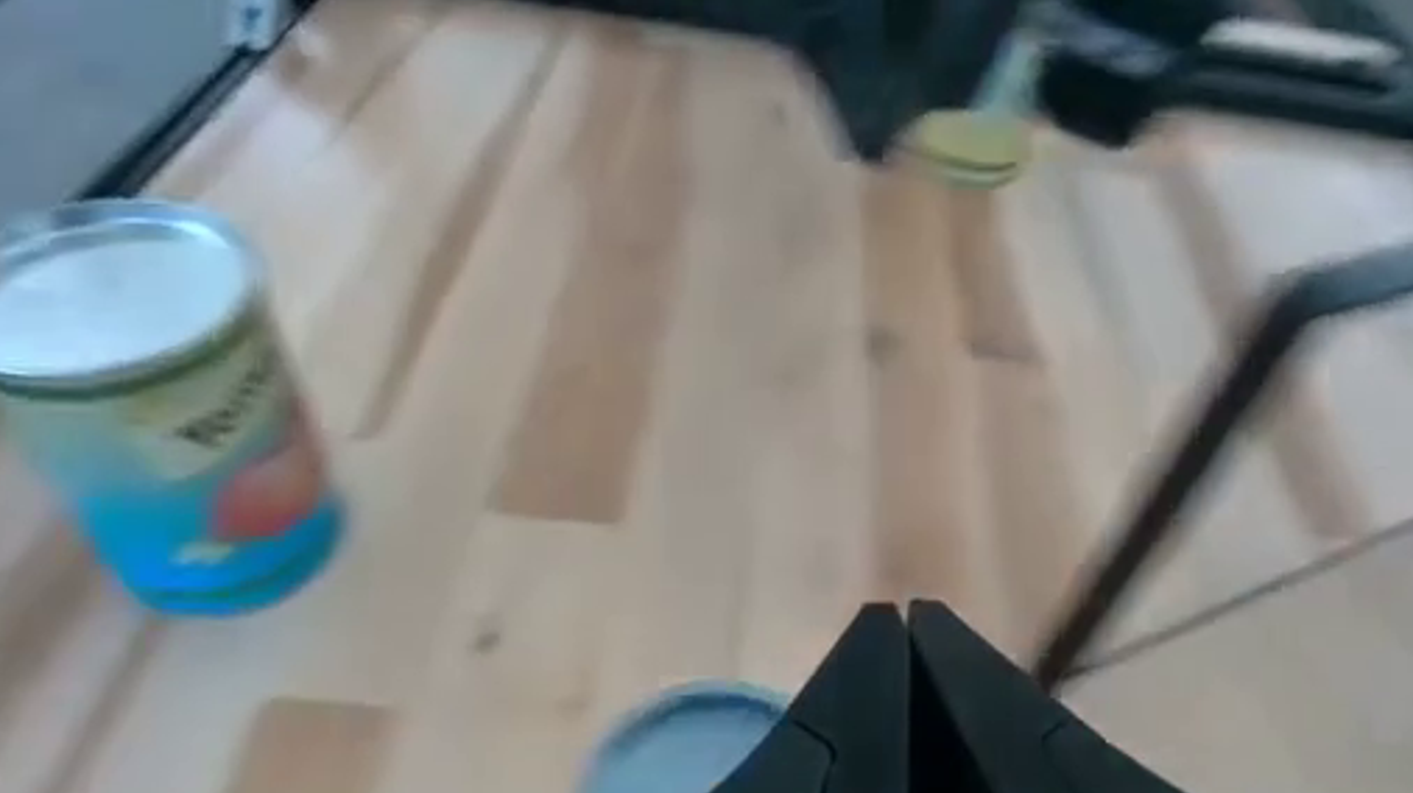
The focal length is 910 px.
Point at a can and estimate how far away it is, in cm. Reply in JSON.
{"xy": [107, 328], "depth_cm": 20.8}
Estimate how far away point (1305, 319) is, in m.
0.14
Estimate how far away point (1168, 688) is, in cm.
23.7
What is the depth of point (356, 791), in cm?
23.6
